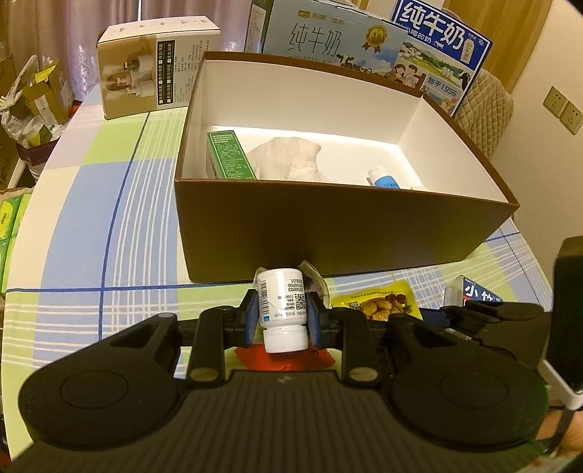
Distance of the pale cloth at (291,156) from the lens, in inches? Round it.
About 10 in.

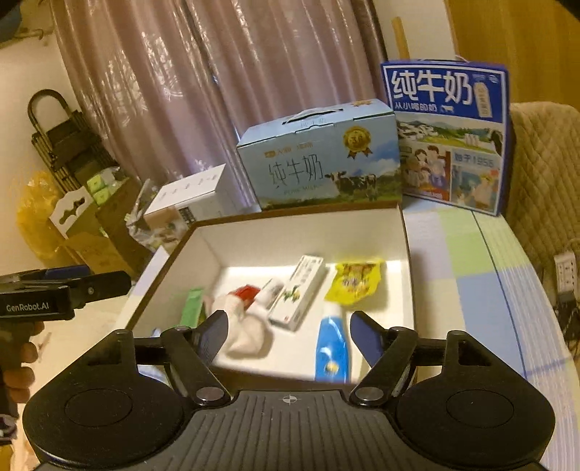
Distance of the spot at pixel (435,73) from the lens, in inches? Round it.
About 13 in.

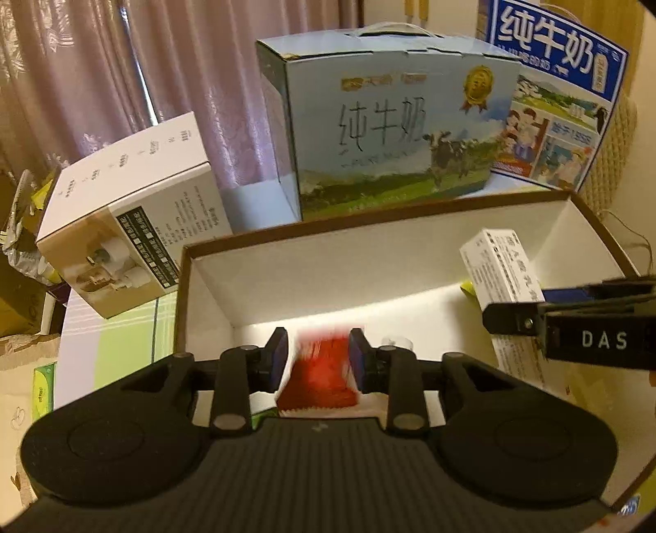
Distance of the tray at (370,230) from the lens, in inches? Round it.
About 8 in.

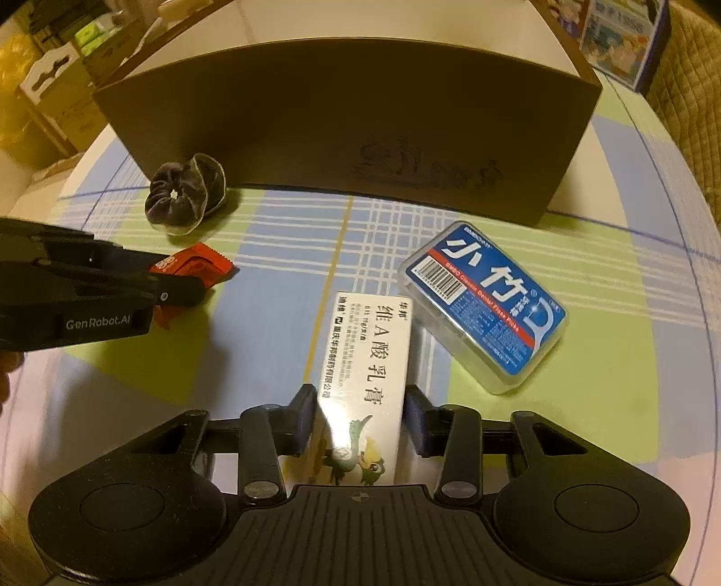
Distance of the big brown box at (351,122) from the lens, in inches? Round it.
About 7 in.

